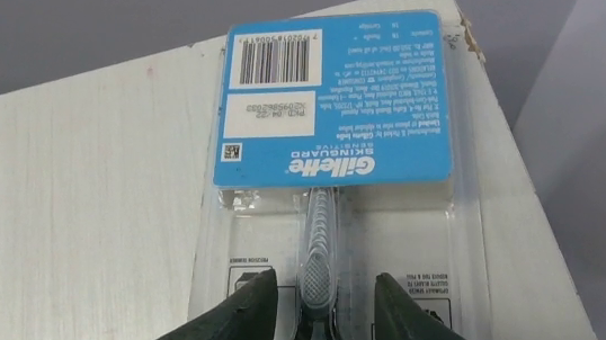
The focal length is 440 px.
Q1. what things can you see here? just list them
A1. packaged razor, white surface, dark gripper fingers

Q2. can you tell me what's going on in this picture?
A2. a gillette skinguard razor in clear packaging with a blue label lies upside down on a worn white surface, with two dark gripper fingertips in front of it.

Q3. Could a parallel gripper set to 5 centimetres close around the light-blue card seen at (337, 107)? Return a boolean.
A3. false

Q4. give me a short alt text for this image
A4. upside-down gillette razor pack on a white surface

